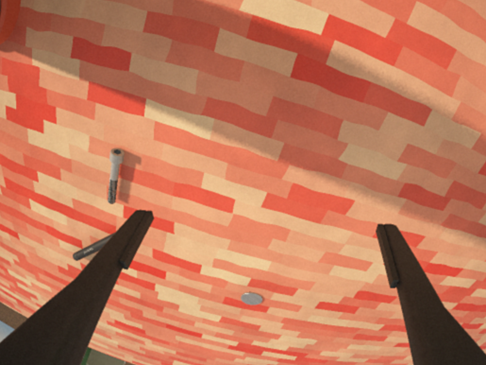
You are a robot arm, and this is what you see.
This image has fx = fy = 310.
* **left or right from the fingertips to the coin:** left
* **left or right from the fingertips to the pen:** left
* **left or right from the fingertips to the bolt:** left
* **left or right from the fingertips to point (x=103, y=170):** left
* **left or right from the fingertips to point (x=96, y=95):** left
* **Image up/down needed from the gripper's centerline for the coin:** down
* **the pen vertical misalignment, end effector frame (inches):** 5.8 down
